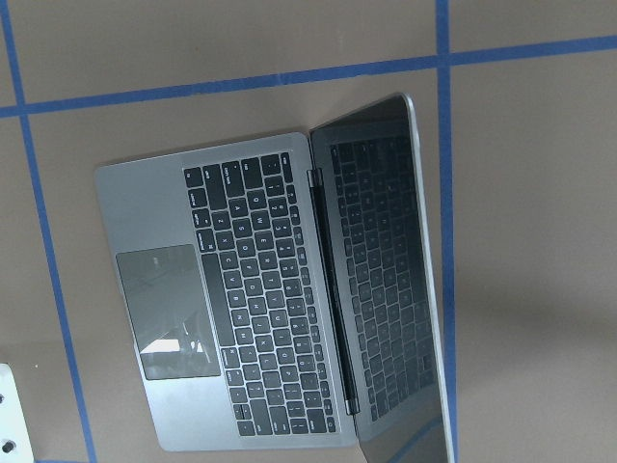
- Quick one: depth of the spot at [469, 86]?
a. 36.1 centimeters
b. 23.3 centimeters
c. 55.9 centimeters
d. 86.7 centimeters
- a. 36.1 centimeters
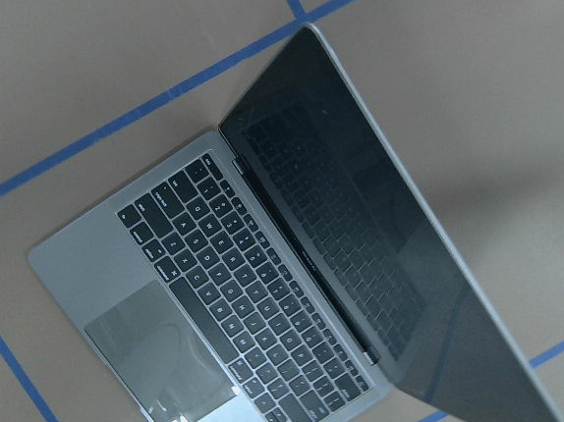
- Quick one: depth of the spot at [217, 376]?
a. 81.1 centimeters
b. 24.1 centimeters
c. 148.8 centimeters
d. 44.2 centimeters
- d. 44.2 centimeters
